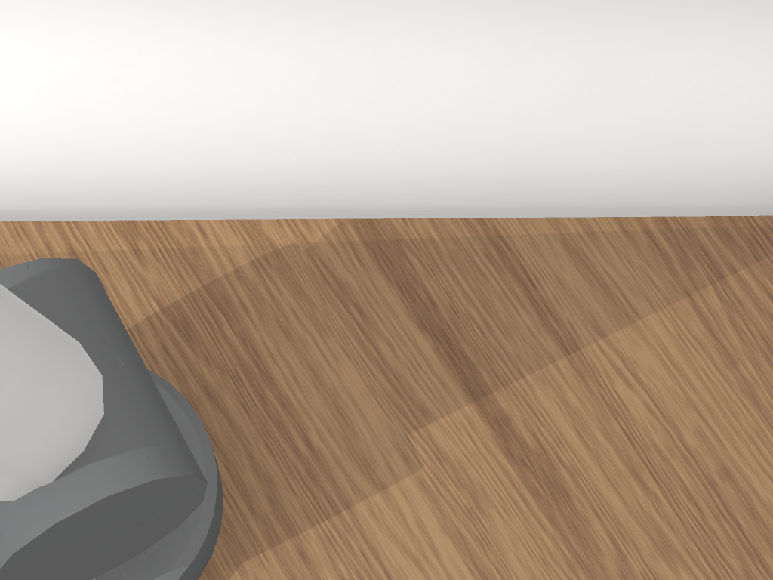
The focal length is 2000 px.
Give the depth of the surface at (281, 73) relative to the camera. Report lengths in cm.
around 38.2 cm

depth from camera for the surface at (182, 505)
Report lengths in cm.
around 68.2 cm

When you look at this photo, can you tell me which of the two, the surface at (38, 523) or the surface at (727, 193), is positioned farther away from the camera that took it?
the surface at (38, 523)

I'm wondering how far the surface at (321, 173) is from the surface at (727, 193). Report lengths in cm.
around 9.4 cm

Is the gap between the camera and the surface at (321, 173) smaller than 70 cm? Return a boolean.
true

